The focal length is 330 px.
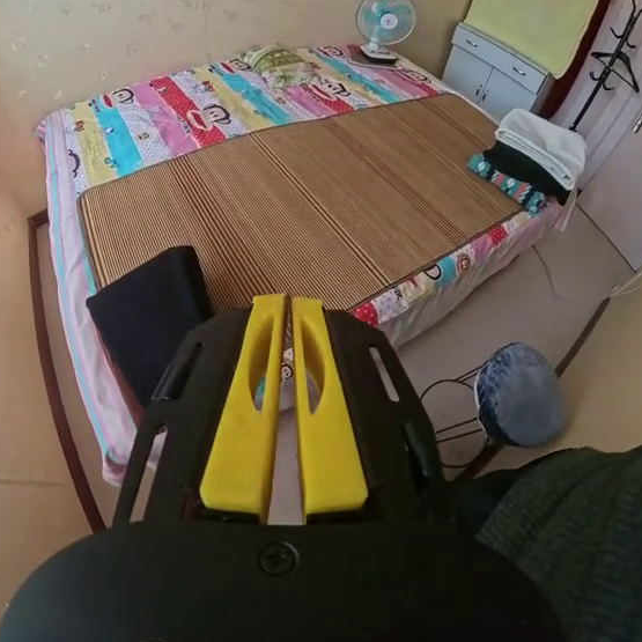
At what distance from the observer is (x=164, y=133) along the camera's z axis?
103.1cm

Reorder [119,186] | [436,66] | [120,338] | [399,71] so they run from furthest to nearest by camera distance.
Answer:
[436,66]
[399,71]
[119,186]
[120,338]

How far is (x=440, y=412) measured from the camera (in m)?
1.36

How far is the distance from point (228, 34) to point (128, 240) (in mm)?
1316

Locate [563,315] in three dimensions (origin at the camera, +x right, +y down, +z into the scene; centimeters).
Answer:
(150.1, -1.8, 170.0)

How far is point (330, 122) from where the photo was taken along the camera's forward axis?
3.903 ft

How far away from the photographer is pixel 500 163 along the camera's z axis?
106.4 centimetres

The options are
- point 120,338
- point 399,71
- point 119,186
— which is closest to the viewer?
point 120,338

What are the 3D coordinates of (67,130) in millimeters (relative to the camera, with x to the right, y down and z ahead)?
(-1077, -815, 974)

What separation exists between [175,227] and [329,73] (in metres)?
1.26

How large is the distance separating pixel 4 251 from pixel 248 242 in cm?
123.3

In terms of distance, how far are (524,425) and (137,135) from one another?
1663 millimetres

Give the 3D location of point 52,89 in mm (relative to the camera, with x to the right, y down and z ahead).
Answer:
(-1222, -1063, 927)

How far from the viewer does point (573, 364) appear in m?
1.46

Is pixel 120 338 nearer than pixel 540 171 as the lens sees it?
Yes

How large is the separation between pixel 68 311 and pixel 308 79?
4.808 ft

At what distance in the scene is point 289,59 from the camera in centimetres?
133.5

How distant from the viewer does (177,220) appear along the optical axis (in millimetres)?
862

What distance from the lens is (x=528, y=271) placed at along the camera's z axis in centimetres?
177.3

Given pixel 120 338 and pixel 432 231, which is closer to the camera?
pixel 120 338

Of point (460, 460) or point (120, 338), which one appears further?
point (460, 460)

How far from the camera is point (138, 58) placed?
3.541 ft

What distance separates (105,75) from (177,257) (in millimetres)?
1311
